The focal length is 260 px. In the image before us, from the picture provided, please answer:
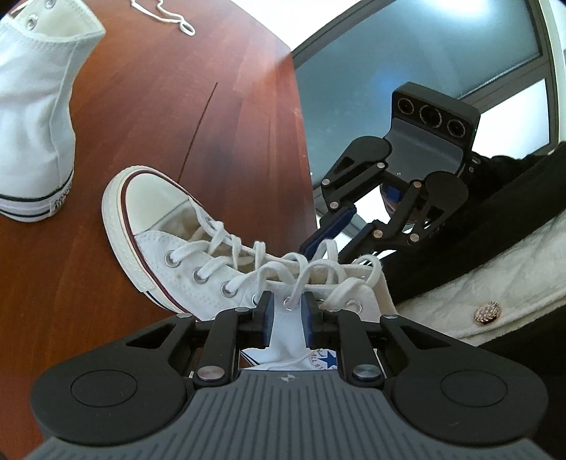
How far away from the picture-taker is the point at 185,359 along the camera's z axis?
7.5 cm

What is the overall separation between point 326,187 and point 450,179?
0.120 meters

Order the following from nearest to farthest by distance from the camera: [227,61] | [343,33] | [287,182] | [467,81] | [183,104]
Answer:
[183,104] < [287,182] < [227,61] < [343,33] < [467,81]

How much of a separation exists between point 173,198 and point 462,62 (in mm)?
1667

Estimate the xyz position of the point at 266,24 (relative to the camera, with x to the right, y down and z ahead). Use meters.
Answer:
(-0.093, -0.840, 0.825)

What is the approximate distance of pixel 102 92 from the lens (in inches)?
7.74

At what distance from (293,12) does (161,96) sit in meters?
0.898

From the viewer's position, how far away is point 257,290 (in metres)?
0.167

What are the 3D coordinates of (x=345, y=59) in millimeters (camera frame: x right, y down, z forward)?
(279, -853, 1089)

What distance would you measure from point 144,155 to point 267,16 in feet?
3.196

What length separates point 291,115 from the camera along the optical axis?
542 millimetres

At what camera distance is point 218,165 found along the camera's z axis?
0.974 ft

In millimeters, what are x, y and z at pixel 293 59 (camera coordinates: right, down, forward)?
(19, -819, 1061)

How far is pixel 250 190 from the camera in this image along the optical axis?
1.058 feet

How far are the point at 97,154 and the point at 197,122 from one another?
0.149 metres

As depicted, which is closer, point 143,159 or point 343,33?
point 143,159

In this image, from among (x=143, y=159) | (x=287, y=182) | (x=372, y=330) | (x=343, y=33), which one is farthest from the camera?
(x=343, y=33)

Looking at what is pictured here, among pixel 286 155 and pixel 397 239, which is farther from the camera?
pixel 286 155

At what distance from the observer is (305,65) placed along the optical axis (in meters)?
1.104

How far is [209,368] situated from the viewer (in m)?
0.061

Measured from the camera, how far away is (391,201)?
0.807 feet

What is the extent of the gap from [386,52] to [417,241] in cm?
130.9

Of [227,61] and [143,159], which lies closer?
[143,159]
